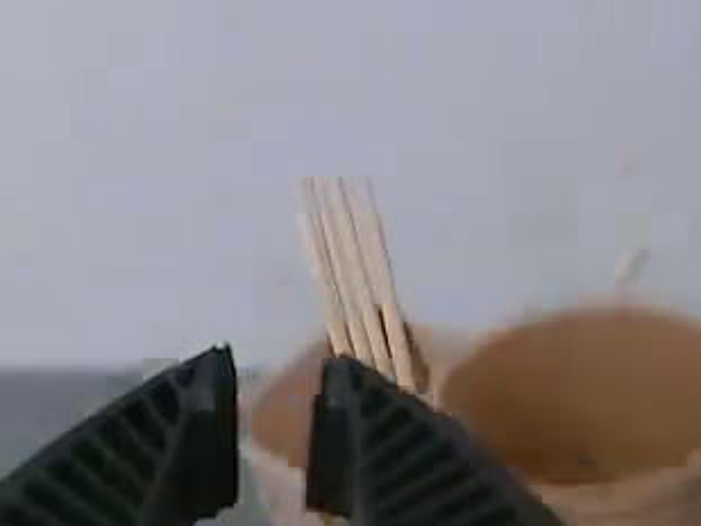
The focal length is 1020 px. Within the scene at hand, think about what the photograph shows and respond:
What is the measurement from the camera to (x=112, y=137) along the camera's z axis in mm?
563

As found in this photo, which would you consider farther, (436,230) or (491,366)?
(436,230)

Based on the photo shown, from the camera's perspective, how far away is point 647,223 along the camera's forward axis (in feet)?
1.664

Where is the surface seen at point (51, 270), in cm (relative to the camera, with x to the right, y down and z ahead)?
(-18.6, 0.5, 63.3)

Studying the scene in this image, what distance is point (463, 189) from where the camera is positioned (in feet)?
1.719

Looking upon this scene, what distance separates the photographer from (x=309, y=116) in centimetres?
52.3

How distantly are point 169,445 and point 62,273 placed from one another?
0.547 metres

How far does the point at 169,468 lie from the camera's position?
106 millimetres

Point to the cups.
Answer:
(606, 416)

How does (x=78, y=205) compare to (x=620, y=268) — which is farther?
(x=78, y=205)

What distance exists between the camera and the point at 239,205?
568 mm

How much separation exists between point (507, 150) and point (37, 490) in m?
0.428

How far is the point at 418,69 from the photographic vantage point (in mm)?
491

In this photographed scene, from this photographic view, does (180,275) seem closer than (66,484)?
No

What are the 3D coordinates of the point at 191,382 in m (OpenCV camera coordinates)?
(-0.019, 0.014, 0.121)

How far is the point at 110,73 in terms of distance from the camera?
1.766 ft

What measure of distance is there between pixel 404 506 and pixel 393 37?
0.408m
